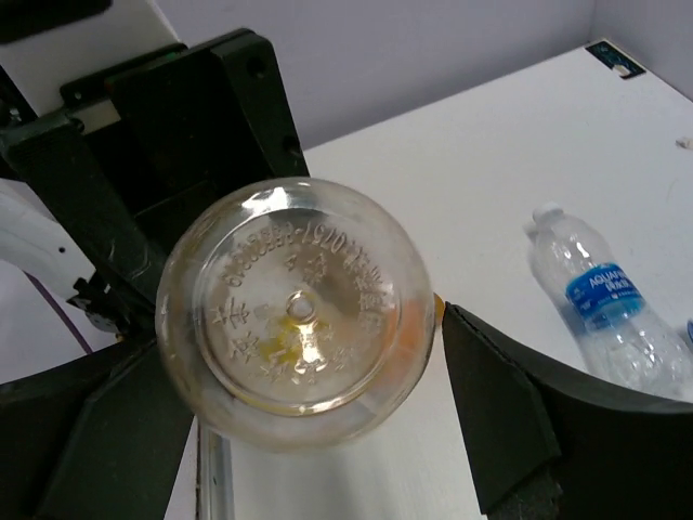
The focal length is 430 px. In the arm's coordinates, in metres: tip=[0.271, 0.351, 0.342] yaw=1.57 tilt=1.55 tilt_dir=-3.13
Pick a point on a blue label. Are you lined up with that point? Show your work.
Blue label: pixel (604, 284)
Spot straight below the gripper: (421, 489)
Gap right in the picture ~ 0.195 m
Gap up in the picture ~ 0.154 m
Picture right, in the arm's axes = (cos(yaw), sin(yaw)) = (cos(1.57), sin(1.57)) = (0.001, 1.000)
Picture up, in the arm's axes = (-sin(yaw), cos(yaw)) = (-1.000, 0.001)
Move = gap right * picture right + gap up * picture up = 0.195 * (0.001, 1.000) + 0.154 * (-1.000, 0.001) = (-0.154, 0.195) m
New position = tip + move = (0.271, 0.351) + (-0.154, 0.195) = (0.117, 0.546) m
Length of the move = sqrt((-0.154)**2 + 0.195**2) = 0.248 m
Lined up (within 0.02 m)? 0.248 >= 0.02, so no
